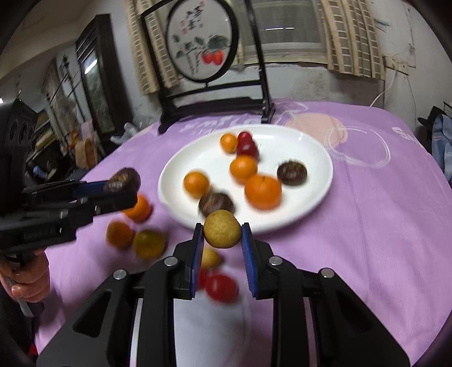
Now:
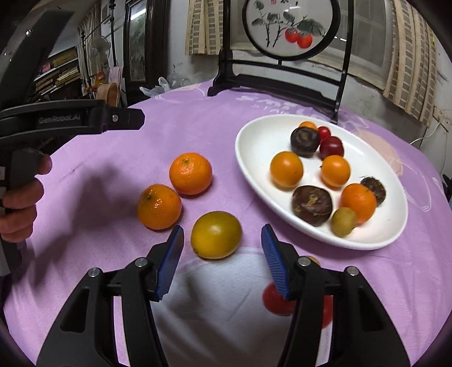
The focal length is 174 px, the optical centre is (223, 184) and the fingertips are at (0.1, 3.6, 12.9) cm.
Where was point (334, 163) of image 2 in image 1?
[239, 164]
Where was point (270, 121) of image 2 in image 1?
[196, 146]
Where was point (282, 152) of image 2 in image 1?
[189, 174]
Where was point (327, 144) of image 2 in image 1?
[241, 147]
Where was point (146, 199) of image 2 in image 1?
[108, 233]
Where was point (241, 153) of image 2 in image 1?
[164, 183]
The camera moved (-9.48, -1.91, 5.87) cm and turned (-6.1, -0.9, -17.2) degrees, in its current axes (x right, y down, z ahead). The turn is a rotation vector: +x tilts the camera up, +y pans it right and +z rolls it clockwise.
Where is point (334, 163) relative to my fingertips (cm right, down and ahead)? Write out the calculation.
In image 1: (239, 164)
Lens distortion: too large to triangulate
Depth by eye ≈ 17.0 cm
Right of the camera ≈ 12.7 cm
Down from the camera ≈ -2.4 cm
From the fingertips = (right, down, depth) − fingertips = (12.7, -2.4, 17.0) − (0.1, 3.6, 12.9) = (12.6, -6.0, 4.1) cm
Would the fingertips close on that exact spot? no
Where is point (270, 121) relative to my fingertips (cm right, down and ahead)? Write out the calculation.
In image 1: (196, 146)
Lens distortion: too large to triangulate
Depth by eye ≈ 26.3 cm
Right of the camera ≈ 7.6 cm
Down from the camera ≈ -10.2 cm
From the fingertips = (right, down, depth) − fingertips = (7.6, -10.2, 26.3) − (0.1, 3.6, 12.9) = (7.5, -13.8, 13.4) cm
Would the fingertips close on that exact spot? no
